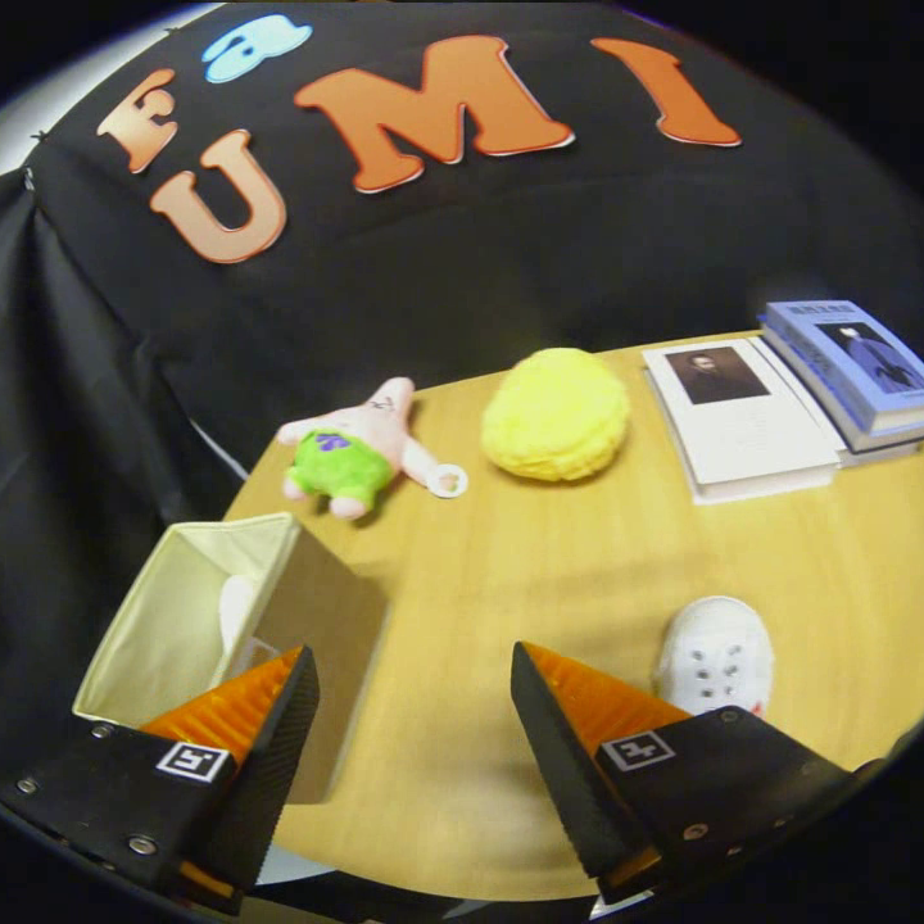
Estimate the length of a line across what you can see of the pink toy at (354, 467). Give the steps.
Real size ≈ 18.1 cm
Endpoints: (288, 496), (415, 441)
Apparent size = √((415 - 288)² + (496 - 441)²) = 138 px
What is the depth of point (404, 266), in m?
0.638
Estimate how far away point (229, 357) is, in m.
0.875
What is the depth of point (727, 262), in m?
0.435
